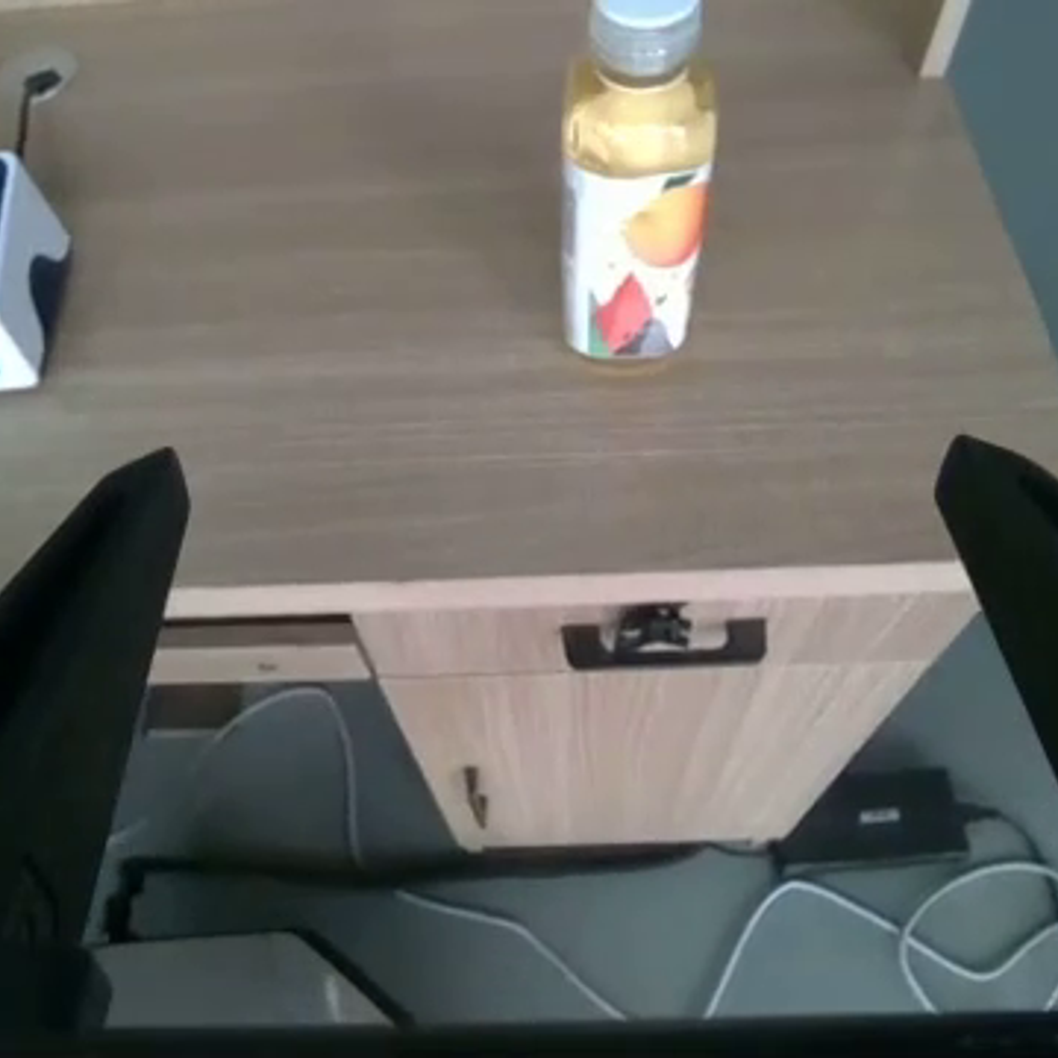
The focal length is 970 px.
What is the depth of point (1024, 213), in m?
1.512
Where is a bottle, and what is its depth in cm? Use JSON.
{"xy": [639, 98], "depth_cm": 35.9}
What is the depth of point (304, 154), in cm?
59.7
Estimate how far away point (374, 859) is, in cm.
108.0
